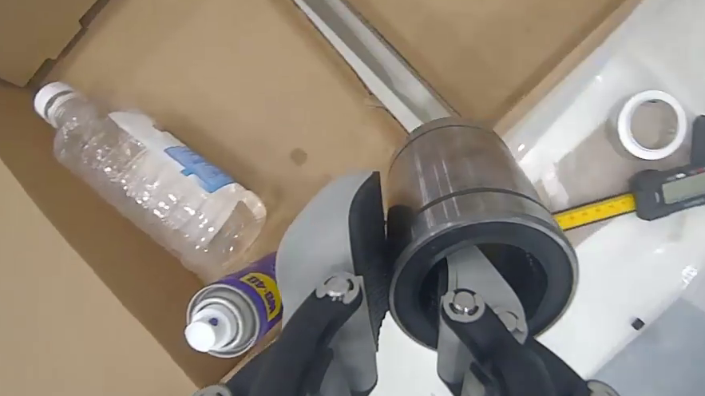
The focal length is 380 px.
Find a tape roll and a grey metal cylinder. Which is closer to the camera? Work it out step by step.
Tape roll: at (623, 124), depth ≈ 26.8 cm
Grey metal cylinder: at (457, 186), depth ≈ 11.7 cm
Comparison: 11.7 < 26.8
Closer to the camera: grey metal cylinder
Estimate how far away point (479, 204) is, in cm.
10.9
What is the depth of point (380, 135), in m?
0.293
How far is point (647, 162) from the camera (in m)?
0.284
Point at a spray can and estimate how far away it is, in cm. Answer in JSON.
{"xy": [234, 311], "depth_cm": 20.8}
